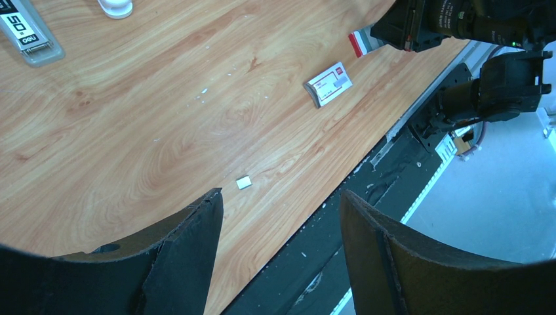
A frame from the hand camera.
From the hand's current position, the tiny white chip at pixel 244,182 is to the left.
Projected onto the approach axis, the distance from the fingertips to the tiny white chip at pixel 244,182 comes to 12 centimetres.
